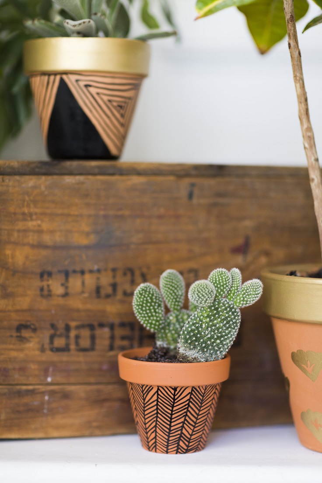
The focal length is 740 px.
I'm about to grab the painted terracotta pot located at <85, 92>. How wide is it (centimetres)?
I'd put it at 10.5 centimeters.
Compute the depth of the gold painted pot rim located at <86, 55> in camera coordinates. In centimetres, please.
It's 63.2 centimeters away.
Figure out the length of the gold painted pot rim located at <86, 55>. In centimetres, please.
I'd say 10.8 centimeters.
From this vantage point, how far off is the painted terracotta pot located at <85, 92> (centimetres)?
About 64.0 centimeters.
